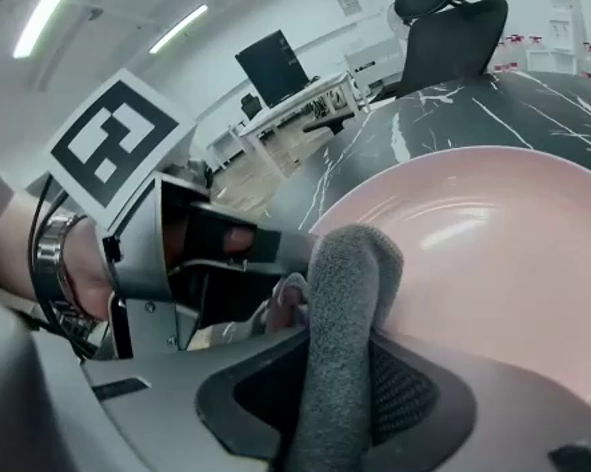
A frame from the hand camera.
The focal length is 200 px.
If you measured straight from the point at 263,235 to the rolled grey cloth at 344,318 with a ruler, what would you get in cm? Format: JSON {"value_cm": 6.1}
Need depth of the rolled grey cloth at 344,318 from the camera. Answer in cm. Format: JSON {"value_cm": 8.5}
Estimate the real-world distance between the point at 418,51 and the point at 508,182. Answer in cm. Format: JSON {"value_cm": 81.0}
